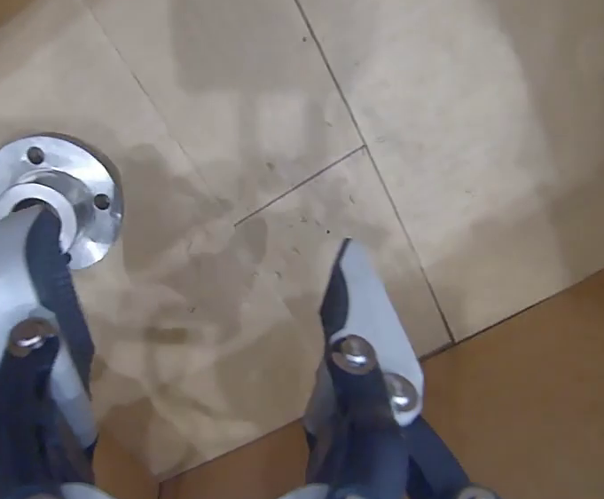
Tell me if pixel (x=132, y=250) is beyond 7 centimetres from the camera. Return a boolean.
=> True
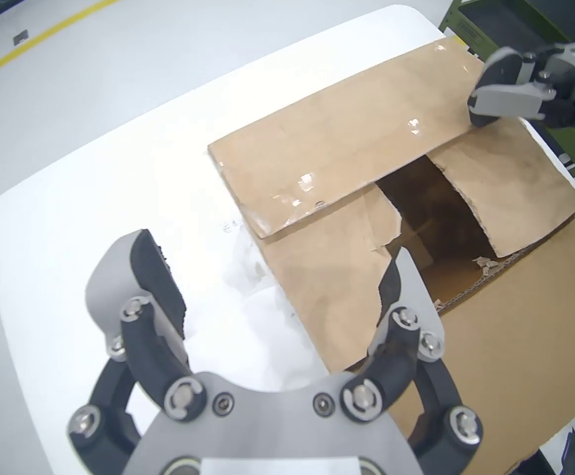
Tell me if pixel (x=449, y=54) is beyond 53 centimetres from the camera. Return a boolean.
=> False
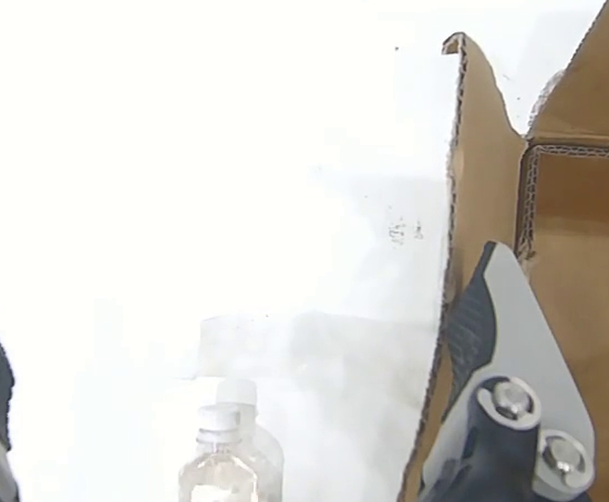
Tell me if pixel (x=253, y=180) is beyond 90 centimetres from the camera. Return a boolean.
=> False
